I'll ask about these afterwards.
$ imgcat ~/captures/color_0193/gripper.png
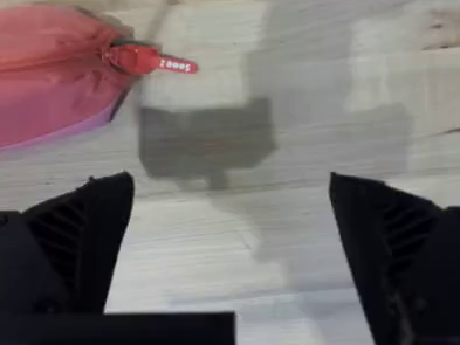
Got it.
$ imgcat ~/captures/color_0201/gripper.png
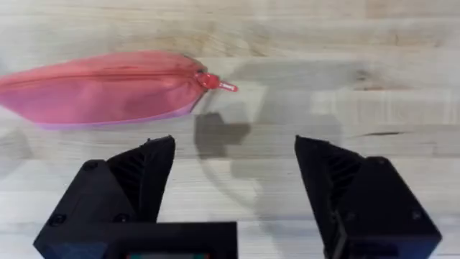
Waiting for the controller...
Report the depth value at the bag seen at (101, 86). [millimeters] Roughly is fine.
277 millimeters
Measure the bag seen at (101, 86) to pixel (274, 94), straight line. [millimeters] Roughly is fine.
209 millimeters
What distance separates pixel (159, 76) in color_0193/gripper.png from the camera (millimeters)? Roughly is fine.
294 millimeters
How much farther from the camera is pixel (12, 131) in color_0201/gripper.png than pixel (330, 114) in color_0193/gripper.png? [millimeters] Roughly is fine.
58 millimeters
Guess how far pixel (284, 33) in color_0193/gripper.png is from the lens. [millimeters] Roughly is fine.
287 millimeters
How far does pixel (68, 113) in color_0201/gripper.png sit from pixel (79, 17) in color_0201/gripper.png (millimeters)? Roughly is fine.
140 millimeters
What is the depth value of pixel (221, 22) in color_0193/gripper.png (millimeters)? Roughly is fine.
284 millimeters
